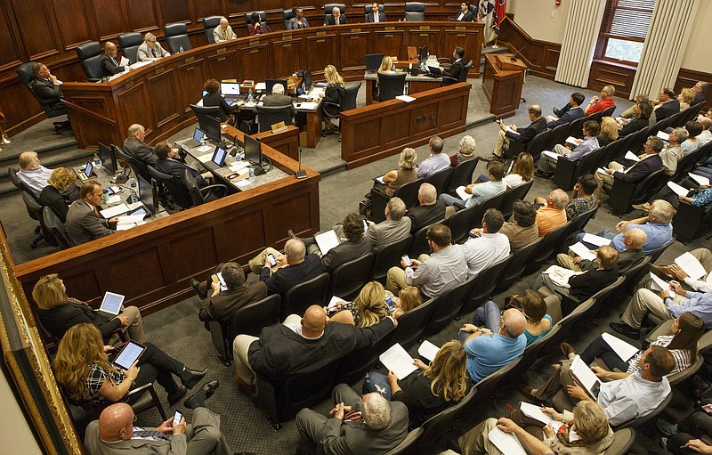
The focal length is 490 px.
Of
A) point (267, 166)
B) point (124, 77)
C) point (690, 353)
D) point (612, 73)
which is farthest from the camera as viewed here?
point (612, 73)

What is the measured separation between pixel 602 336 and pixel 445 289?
4.03 ft

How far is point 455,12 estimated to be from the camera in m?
12.9

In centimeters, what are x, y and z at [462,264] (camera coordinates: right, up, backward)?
(89, -31, -410)

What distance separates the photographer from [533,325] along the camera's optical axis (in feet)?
11.5

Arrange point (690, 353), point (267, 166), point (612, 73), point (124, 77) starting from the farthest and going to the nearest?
point (612, 73) > point (124, 77) > point (267, 166) > point (690, 353)

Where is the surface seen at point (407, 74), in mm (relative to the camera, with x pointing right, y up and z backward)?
(972, 2907, -9281)

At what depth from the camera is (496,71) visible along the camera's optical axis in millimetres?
9406

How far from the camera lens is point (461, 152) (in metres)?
6.19

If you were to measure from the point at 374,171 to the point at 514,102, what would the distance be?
3.96 metres

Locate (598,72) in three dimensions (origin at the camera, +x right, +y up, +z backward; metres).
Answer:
(5.76, 3.68, -11.60)

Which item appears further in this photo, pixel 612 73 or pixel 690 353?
pixel 612 73

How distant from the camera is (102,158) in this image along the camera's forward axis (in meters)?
5.79

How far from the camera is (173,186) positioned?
5406 mm

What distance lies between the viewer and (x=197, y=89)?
29.1 feet

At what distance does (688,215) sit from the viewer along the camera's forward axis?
5773 mm

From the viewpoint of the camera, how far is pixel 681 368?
3326mm

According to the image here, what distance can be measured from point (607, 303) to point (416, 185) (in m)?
2.34

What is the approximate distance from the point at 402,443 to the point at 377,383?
2.14 ft

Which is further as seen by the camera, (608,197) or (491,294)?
(608,197)

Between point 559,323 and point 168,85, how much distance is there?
7.20 metres

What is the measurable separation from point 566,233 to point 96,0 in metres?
8.83
